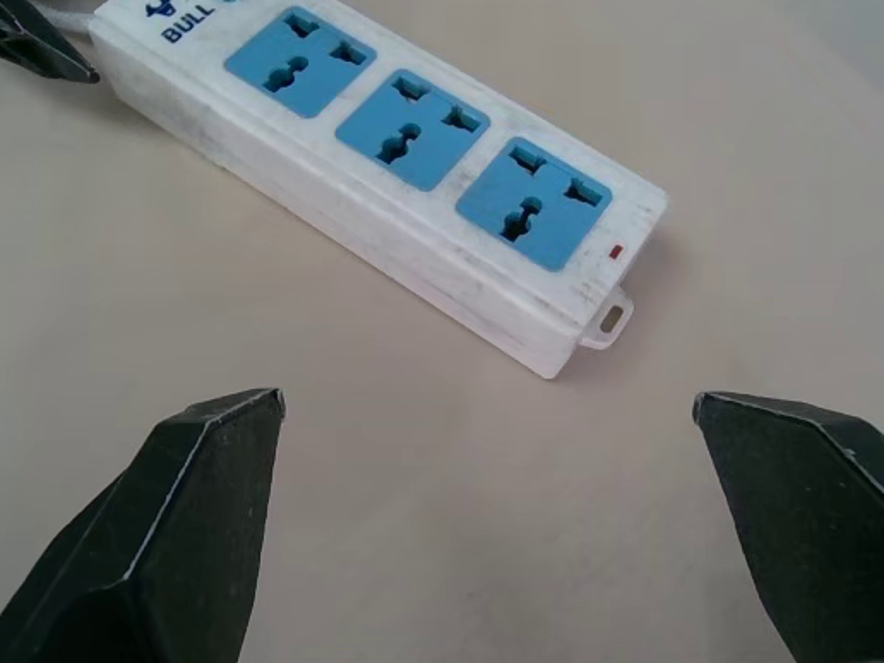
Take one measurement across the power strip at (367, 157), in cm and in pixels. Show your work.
Actual span: about 6.5 cm
Edges: (321, 229), (433, 57)
Span in pixels = sqrt((433 - 321)^2 + (229 - 57)^2) = 205 px
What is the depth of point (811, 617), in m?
0.075
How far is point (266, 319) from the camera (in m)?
0.210
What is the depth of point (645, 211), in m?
0.200
